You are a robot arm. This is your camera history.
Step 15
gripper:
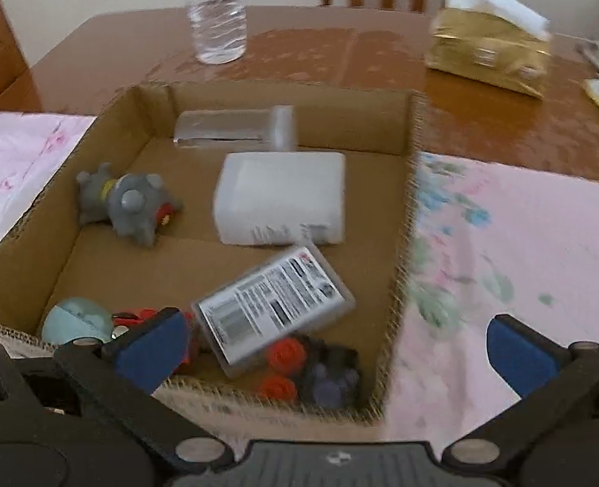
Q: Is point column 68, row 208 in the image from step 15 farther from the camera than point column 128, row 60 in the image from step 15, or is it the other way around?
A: point column 128, row 60 in the image from step 15
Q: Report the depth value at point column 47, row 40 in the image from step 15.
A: 156.9 cm
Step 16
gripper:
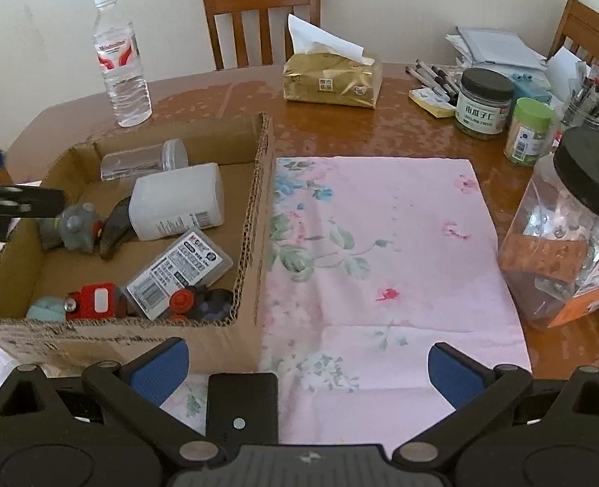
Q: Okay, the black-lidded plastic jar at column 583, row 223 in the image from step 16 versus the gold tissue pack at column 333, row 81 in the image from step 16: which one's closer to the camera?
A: the black-lidded plastic jar
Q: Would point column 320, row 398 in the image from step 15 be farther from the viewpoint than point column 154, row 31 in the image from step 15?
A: no
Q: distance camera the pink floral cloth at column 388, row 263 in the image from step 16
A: 32.0 cm
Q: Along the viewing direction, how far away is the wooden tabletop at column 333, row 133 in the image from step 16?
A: 46.5 cm
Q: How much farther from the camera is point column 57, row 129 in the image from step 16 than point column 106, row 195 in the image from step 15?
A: 25.9 cm
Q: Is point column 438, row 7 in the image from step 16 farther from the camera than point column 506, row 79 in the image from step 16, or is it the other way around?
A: point column 438, row 7 in the image from step 16
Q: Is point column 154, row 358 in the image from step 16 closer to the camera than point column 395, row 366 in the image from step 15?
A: yes
